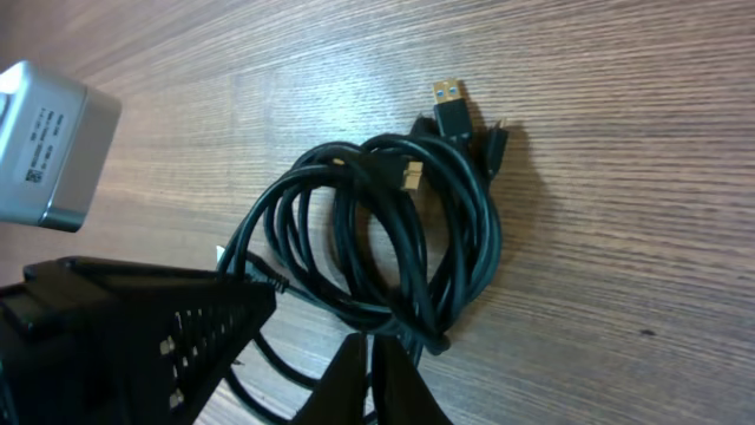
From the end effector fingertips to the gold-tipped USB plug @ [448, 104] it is 12.1cm.
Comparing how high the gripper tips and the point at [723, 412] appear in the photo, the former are higher.
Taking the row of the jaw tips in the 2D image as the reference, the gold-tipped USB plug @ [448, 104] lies above it.
